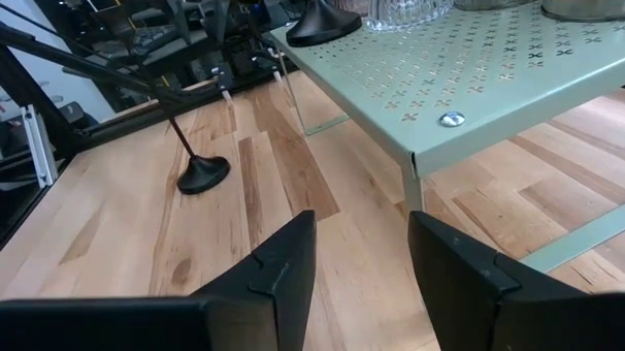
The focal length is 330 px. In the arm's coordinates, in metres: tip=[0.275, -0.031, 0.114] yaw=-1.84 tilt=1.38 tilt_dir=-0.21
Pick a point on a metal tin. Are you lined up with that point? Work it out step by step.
Metal tin: pixel (615, 4)
Going straight down, the gripper lands: below the image
Error right in the image ≈ 0.134 m
Error up in the image ≈ 0.094 m
Image right, in the arm's axes = (cos(yaw), sin(yaw)) = (cos(-1.84), sin(-1.84)) = (-0.266, -0.964)
Image up, in the arm's axes = (-sin(yaw), cos(yaw)) = (0.964, -0.266)
Move = error right · image right + error up · image up = 0.134 · (-0.266, -0.964) + 0.094 · (0.964, -0.266) = (0.055, -0.154) m
Goal = tip + move = (0.275, -0.031) + (0.055, -0.154) = (0.330, -0.185) m
Distance to move = √(0.055² + (-0.154)²) = 0.164 m
Lined up (within 0.02 m)? 0.164 ≥ 0.02, so no
